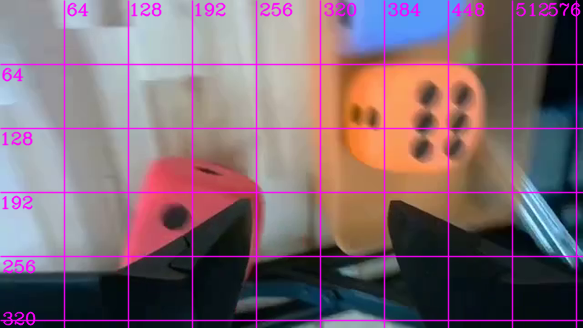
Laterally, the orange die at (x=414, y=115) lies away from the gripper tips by 7.3 cm to the right.
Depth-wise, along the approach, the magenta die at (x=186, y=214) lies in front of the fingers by 6.3 cm.
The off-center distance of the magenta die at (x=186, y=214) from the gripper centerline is 7.6 cm to the left.
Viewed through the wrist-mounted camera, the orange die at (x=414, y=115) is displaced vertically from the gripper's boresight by 1.9 cm up.
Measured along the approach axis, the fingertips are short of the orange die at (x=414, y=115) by 10.6 cm.
